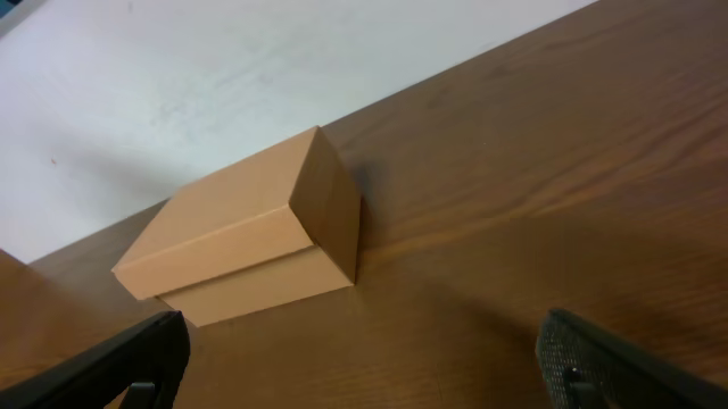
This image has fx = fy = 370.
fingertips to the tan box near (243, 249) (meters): 0.220
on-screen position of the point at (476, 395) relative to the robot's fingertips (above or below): below
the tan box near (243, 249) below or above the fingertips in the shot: above
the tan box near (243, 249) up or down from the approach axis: down
